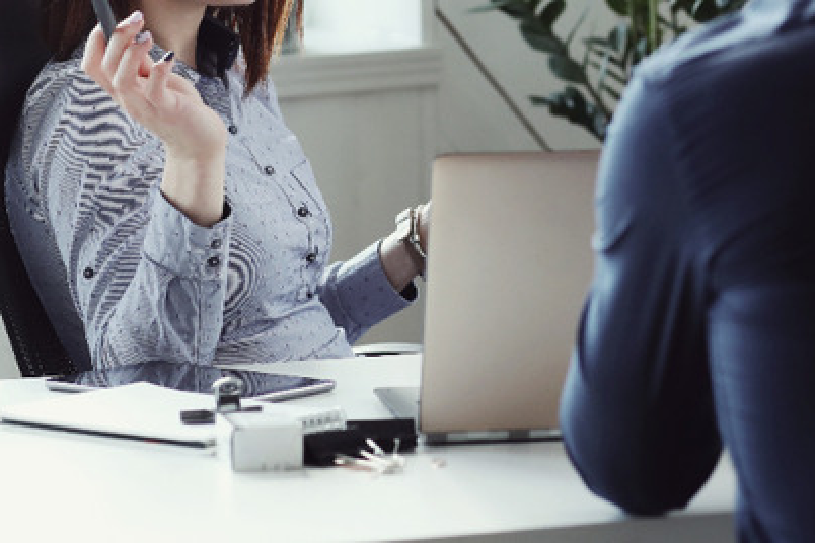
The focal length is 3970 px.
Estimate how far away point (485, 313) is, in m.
3.030
